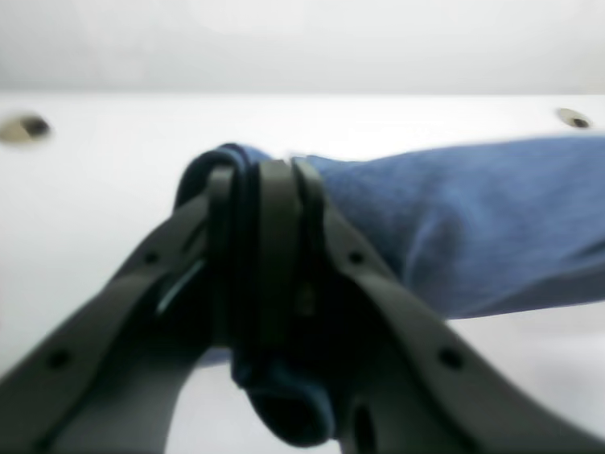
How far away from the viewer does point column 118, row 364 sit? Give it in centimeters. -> about 6.5 centimeters
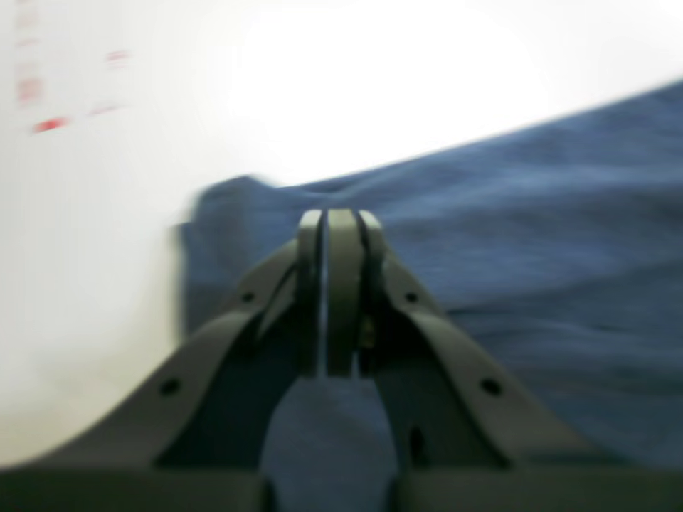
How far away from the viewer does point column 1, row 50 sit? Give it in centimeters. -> about 31.5 centimeters
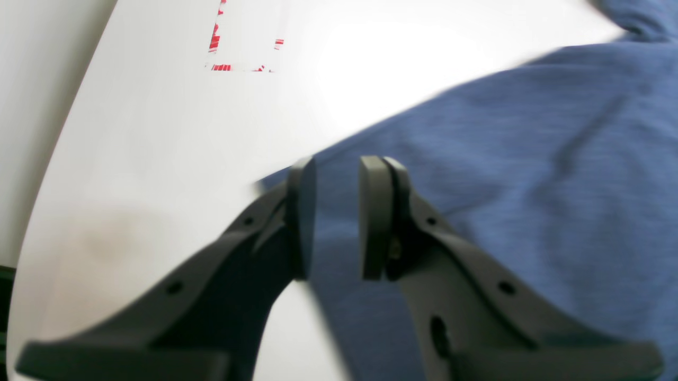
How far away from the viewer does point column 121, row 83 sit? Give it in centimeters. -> about 32.0 centimeters
